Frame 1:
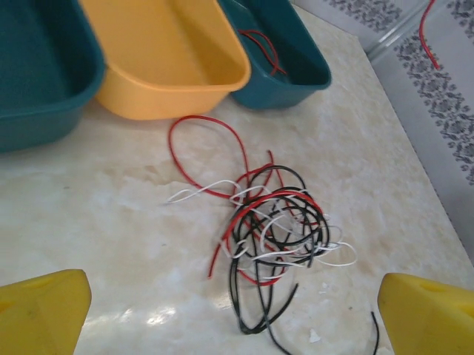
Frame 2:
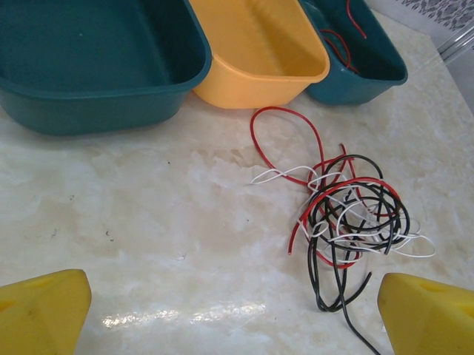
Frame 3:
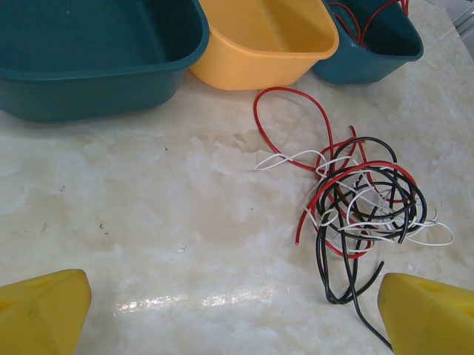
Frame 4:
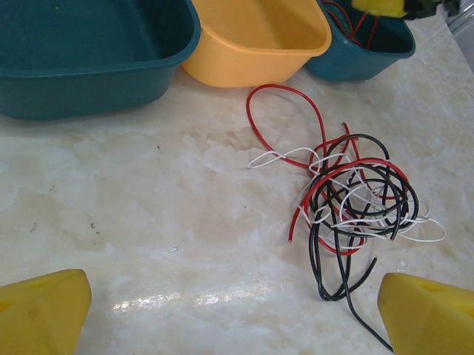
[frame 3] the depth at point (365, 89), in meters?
The estimated depth of point (365, 89) from the camera is 0.402 m.
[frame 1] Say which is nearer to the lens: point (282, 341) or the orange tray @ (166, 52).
The nearer to the camera, of point (282, 341) and the orange tray @ (166, 52), is point (282, 341).
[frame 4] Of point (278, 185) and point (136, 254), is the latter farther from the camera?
nope
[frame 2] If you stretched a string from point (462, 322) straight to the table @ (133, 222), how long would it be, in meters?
The 3D distance between point (462, 322) and the table @ (133, 222) comes to 0.204 m.
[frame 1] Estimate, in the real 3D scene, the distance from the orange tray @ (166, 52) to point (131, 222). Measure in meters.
The 3D distance between the orange tray @ (166, 52) and point (131, 222) comes to 0.213 m.
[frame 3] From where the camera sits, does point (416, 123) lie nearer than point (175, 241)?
nope
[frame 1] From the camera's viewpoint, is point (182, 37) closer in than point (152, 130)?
nope
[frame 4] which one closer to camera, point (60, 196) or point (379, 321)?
Weighing point (60, 196) against point (379, 321) for camera distance, the nearer is point (60, 196).
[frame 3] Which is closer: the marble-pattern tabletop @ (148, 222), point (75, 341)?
Looking at the marble-pattern tabletop @ (148, 222) and point (75, 341), what sits nearer the lens is point (75, 341).
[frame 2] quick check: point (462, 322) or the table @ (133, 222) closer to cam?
Of point (462, 322) and the table @ (133, 222), the one in front from the camera's view is point (462, 322).
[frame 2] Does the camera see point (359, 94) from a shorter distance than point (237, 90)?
nope
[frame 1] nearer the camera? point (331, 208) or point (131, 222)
Of point (131, 222) and point (331, 208), the one nearer the lens is point (131, 222).
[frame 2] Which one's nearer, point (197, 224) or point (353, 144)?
Weighing point (197, 224) against point (353, 144) for camera distance, the nearer is point (197, 224).
